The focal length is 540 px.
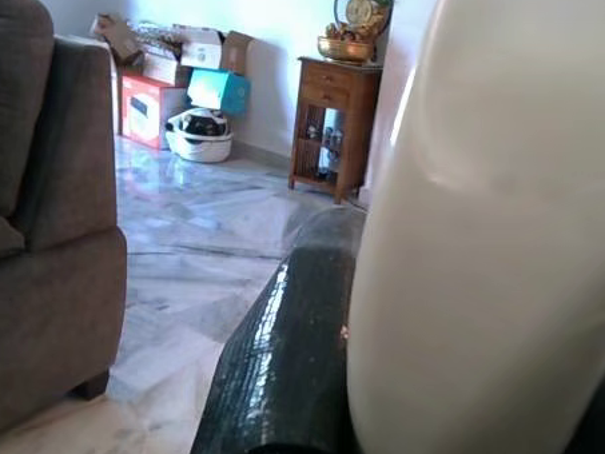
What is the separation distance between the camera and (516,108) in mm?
65

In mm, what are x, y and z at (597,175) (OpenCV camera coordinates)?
(35, -6, 61)

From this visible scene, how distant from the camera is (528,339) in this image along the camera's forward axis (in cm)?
6.4

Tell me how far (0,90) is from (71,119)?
111 mm

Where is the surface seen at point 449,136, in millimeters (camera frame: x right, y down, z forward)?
(19, -11, 67)

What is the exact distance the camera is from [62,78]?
0.934 metres

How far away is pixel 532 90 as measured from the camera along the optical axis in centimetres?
6.4

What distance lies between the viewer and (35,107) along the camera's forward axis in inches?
35.80

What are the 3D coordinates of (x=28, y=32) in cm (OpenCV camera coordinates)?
(-42.2, -30.1, 88.0)

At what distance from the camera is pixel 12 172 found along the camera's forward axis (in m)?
0.918

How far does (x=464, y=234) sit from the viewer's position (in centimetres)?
6.6

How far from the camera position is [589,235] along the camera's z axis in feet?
0.199

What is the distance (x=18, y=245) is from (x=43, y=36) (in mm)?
338

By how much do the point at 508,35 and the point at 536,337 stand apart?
0.121ft

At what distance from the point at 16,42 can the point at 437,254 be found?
966 mm

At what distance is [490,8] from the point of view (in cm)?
6.3
